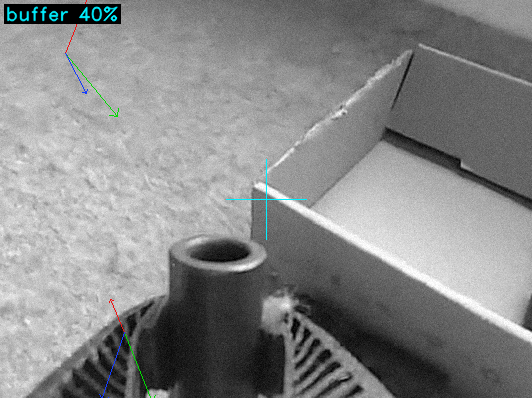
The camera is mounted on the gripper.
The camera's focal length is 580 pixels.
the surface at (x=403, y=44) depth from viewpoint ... 43.7 cm
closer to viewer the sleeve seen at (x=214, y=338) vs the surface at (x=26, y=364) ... the sleeve seen at (x=214, y=338)
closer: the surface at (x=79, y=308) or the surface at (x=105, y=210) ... the surface at (x=79, y=308)
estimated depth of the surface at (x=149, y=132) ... 35.1 cm
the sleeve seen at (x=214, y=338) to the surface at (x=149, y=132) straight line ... 26.0 cm
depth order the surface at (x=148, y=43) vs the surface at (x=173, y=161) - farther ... the surface at (x=148, y=43)
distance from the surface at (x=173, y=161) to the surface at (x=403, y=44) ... 20.9 cm
